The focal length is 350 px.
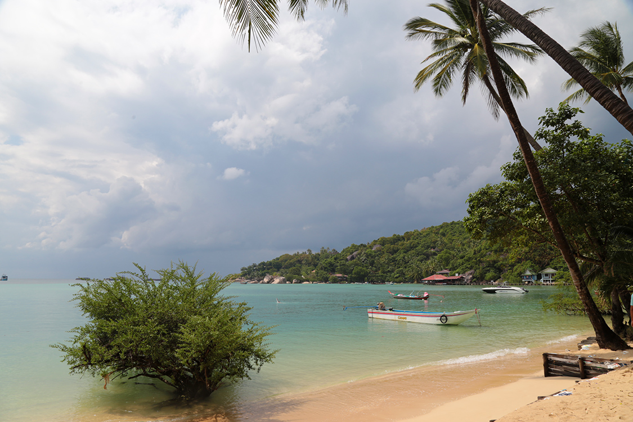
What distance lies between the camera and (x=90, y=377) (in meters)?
11.1

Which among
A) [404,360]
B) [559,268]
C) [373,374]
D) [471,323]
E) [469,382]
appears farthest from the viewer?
[559,268]

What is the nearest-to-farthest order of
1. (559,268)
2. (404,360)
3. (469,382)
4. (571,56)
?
(571,56) < (469,382) < (404,360) < (559,268)

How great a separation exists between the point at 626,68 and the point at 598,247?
368 inches

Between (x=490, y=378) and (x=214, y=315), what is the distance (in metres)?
7.90

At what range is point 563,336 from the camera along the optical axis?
58.6 feet

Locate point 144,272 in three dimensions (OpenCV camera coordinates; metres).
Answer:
(-4.41, 1.58, 9.04)

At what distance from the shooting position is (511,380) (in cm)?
948

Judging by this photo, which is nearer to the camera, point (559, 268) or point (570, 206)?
point (570, 206)

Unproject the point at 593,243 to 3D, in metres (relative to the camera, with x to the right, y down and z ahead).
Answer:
(8.60, 1.02, 10.95)

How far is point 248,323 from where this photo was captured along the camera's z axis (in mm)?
9586

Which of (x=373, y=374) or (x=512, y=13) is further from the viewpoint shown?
(x=373, y=374)

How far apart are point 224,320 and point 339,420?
3175mm

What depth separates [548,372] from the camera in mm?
8523

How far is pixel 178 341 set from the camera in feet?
26.0

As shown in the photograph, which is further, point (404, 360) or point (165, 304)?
point (404, 360)

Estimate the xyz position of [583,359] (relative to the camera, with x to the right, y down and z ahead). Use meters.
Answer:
(5.63, 3.12, 7.44)

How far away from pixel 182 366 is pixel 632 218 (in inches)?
495

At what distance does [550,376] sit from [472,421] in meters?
3.59

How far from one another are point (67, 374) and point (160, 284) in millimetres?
6482

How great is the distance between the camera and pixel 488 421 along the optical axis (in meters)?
6.17

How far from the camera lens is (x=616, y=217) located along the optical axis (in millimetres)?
10547

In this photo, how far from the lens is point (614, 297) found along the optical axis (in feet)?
38.4
